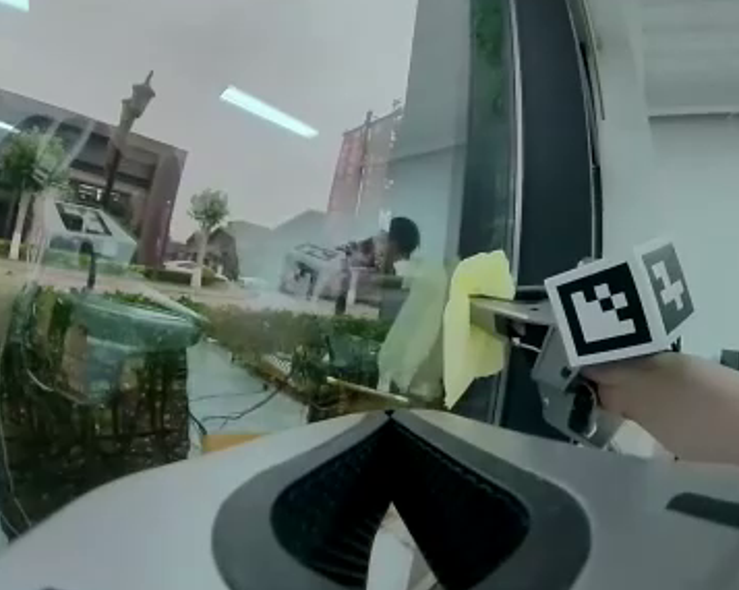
what is distance of the spot at (501,226) to the camera
(in centimetres)
48.6 cm

Which is further off, the spot at (543,125) or the spot at (104,112)?
the spot at (543,125)

how far between the spot at (104,112) and the spot at (572,257)
(in centimetres)
61.0 cm

Distance of the spot at (584,323) from the lens (centimetres)?
18.0 cm

How far off is the spot at (522,187) from whoever took this picture (centimetres)?
48.3 cm

